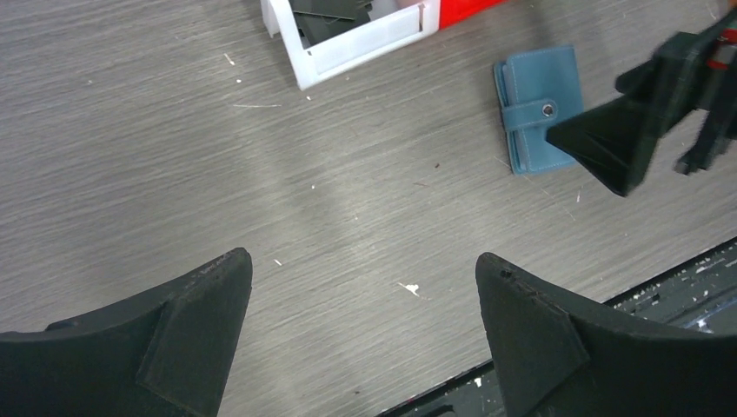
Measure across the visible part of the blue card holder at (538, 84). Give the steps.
Physical size ≈ 10.3 cm
Opposite edges: (532, 51), (553, 170)
Size in the image = √((553 − 532)² + (170 − 51)²) = 121 px
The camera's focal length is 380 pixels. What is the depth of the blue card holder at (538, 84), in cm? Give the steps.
Distance from the camera = focal length × physical size / size in the image = 380 × 10.3 / 121 = 32.3 cm
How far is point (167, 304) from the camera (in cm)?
8.9
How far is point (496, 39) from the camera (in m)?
0.339
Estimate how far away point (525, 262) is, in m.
0.364
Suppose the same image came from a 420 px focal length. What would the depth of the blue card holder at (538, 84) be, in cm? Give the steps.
Distance from the camera = focal length × physical size / size in the image = 420 × 10.3 / 121 = 35.8 cm
